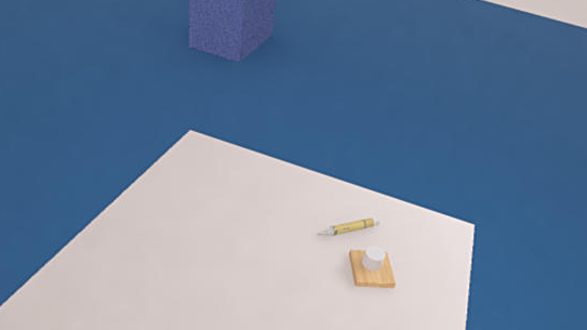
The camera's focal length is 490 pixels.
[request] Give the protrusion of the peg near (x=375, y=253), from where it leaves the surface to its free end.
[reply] 2.4 centimetres
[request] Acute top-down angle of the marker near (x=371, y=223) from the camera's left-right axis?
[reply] 25°
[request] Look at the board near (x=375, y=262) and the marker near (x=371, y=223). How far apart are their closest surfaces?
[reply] 4.0 centimetres
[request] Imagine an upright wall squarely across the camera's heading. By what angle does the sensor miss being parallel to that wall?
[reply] 35°
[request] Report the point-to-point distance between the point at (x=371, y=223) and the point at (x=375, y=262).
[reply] 10.9 centimetres
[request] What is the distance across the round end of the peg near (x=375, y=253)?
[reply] 3.1 centimetres
